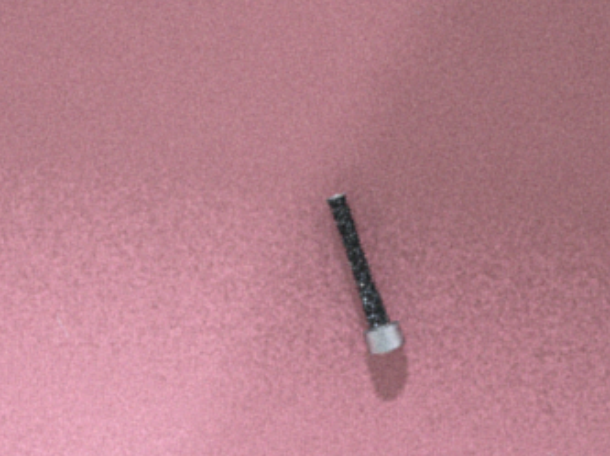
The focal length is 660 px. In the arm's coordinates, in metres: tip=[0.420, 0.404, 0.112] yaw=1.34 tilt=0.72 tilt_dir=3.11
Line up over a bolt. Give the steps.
Bolt: at (365, 282)
Spot straight below the gripper: (384, 256)
Offset right in the image ≈ -0.005 m
Offset up in the image ≈ -0.005 m
Image right, in the arm's axes = (cos(yaw), sin(yaw)) = (cos(1.34), sin(1.34)) = (0.229, 0.973)
Image up, in the arm's axes = (-sin(yaw), cos(yaw)) = (-0.973, 0.229)
Move = offset right · image right + offset up · image up = -0.005 · (0.229, 0.973) + (-0.005) · (-0.973, 0.229) = (0.004, -0.006) m
New position = tip + move = (0.420, 0.404) + (0.004, -0.006) = (0.424, 0.398) m
Distance to move = √(0.004² + (-0.006)²) = 0.007 m
Already lined up (within 0.02 m)? 0.007 < 0.02, so yes
